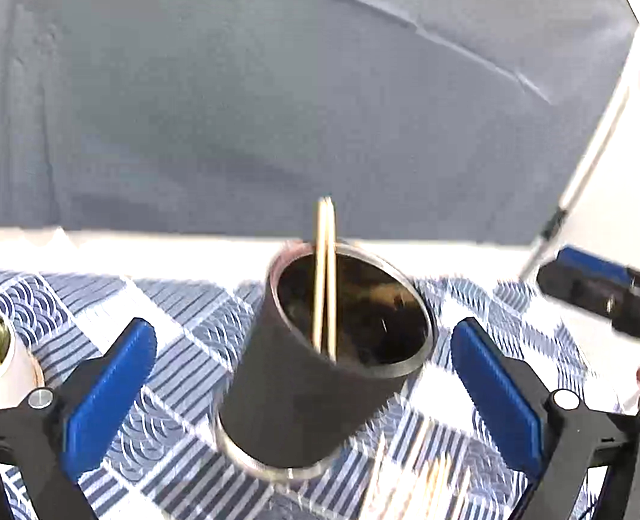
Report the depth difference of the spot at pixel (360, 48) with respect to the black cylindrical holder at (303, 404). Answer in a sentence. Depth-wise, the spot at pixel (360, 48) exceeds the black cylindrical holder at (303, 404) by 145 millimeters.
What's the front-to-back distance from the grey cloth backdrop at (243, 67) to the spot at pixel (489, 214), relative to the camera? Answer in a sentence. The spot at pixel (489, 214) is more remote from the camera than the grey cloth backdrop at (243, 67) by 328 millimeters.
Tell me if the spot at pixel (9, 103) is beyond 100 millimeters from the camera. Yes
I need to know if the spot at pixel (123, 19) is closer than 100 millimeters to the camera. No
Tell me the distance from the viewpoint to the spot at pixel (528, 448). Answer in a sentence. The distance between the lens and the spot at pixel (528, 448) is 66 millimeters.
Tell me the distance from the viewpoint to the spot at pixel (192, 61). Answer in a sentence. The spot at pixel (192, 61) is at a depth of 289 millimeters.
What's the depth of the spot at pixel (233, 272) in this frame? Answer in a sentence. In this image, the depth of the spot at pixel (233, 272) is roughly 491 millimeters.
